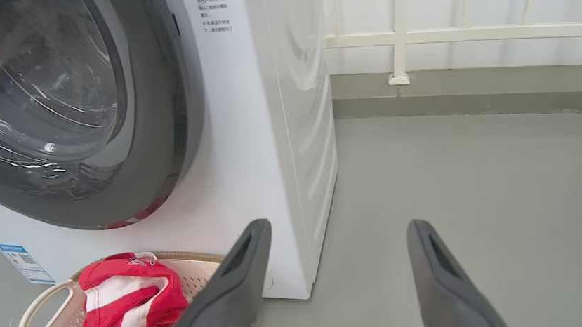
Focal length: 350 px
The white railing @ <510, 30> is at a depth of 113.1cm.
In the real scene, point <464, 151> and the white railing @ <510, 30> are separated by 50.2cm, point to point.
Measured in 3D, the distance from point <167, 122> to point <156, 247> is 27.0cm.
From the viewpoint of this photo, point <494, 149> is 95.7cm away.
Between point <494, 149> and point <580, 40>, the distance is 66.2cm.
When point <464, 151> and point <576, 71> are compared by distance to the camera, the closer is point <464, 151>.
